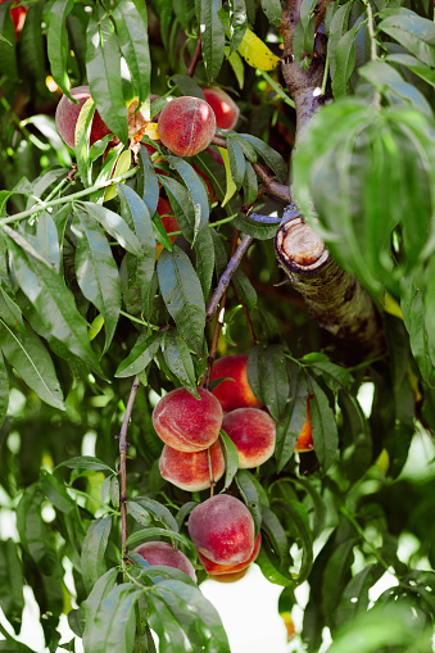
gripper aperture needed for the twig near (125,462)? My estimate is 0.6 cm.
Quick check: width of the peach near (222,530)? Probably around 6.4 cm.
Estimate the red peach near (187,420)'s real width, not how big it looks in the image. About 7.0 cm across.
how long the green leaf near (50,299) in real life It's 14.0 cm long.
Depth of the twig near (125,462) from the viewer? The camera is 102.3 cm from the twig near (125,462).
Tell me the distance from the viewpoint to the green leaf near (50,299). About 83.9 cm.
